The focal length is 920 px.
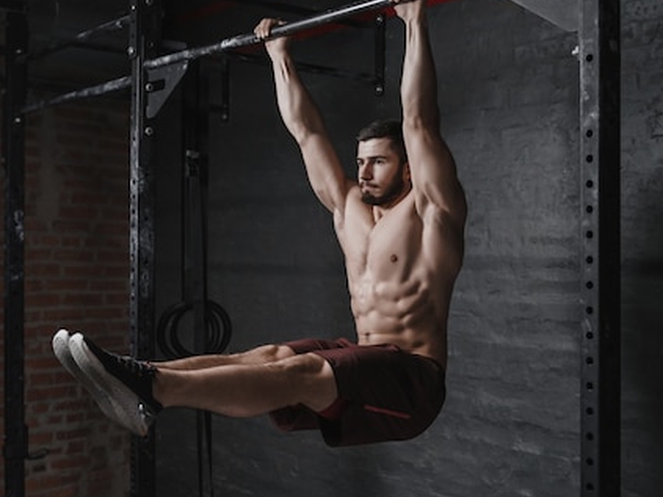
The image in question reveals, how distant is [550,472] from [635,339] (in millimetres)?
631

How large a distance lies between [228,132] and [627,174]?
8.15 ft

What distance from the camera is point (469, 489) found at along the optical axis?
3839mm

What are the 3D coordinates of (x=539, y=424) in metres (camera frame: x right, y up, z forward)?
(0.81, -0.68, 3.58)

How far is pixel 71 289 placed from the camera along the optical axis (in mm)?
5462

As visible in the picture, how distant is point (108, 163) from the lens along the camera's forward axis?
563 cm

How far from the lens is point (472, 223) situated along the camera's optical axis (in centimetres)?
386

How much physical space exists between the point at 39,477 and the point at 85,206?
1605 mm

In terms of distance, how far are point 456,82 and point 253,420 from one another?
7.08ft

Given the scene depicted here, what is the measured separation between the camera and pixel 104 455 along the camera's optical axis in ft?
18.5

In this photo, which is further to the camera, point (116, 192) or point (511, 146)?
point (116, 192)

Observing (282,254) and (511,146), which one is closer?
(511,146)

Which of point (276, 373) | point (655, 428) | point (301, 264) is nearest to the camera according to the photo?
point (276, 373)

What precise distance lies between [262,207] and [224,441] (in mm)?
1349

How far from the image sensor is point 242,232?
503cm

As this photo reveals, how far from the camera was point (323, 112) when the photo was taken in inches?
180

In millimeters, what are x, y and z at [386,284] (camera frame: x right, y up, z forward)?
(185, -121, 3102)

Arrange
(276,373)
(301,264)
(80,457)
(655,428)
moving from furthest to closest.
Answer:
1. (80,457)
2. (301,264)
3. (655,428)
4. (276,373)

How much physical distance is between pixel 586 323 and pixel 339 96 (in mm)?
2608

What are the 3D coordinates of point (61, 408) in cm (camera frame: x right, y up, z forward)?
(-159, -95, 545)

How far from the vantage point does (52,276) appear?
539cm

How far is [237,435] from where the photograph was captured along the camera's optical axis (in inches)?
200

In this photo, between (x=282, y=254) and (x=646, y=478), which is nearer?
(x=646, y=478)
